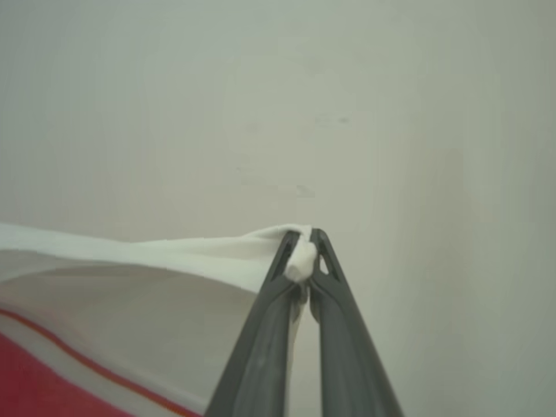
### How far does the camera sit from pixel [341, 100], in cm? Leave out the unit.
39.7

### Is pixel [545, 255] less than 70 cm out from the lens? (Y/N)
Y

### How far off is pixel [417, 96] from whoever took this picture, in cm? Leave out the unit.
41.8

### What depth does the camera see pixel [249, 155] at, in cm? Leave out the unit.
37.0

